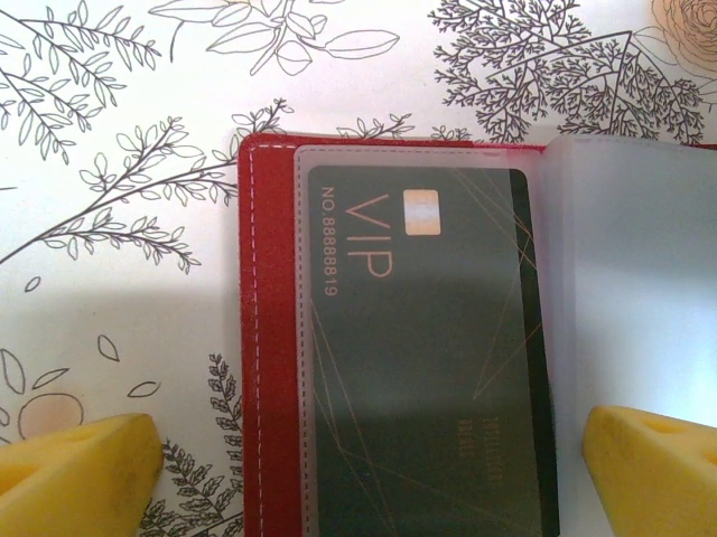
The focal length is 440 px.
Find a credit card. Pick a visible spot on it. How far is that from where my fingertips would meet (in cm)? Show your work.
Where the fingertips would meet: at (370, 428), depth ≈ 9.4 cm
Credit card: at (434, 444), depth ≈ 9.4 cm
Ahead = object depth − fingertip depth = 9.4 − 9.4 = 0.0 cm
Right of the fingertips ≈ 1.4 cm
Down from the fingertips ≈ 0.4 cm
Distance = √(ahead² + right² + down²) = √(0.0² + 1.4² + 0.4²) = 1.5 cm
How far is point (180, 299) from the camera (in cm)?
10.0
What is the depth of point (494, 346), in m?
0.10
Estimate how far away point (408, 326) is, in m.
0.10
